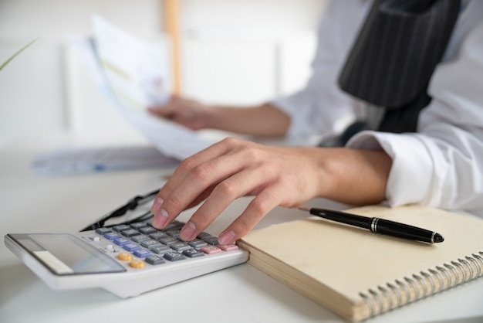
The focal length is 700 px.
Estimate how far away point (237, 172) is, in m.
0.572
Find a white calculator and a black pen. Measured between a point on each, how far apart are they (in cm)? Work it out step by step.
White calculator: at (123, 257), depth: about 48.9 cm
Black pen: at (379, 225), depth: about 53.7 cm
Difference in the image plane: about 19.0 cm
Depth difference = 53.7 - 48.9 = 4.8 cm
Straight-line distance = sqrt(difference in the image plane^2 + depth difference^2) = sqrt(19.0^2 + 4.8^2) = 19.6 cm
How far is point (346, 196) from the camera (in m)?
0.635
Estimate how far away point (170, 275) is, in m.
0.491
